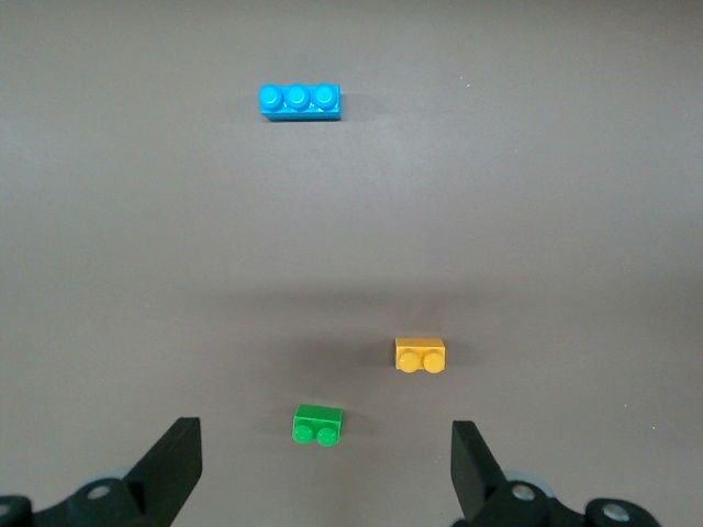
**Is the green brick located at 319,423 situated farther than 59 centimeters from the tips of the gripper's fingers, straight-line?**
No.

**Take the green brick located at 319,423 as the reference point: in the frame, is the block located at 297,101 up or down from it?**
Up.

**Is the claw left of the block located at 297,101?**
No.

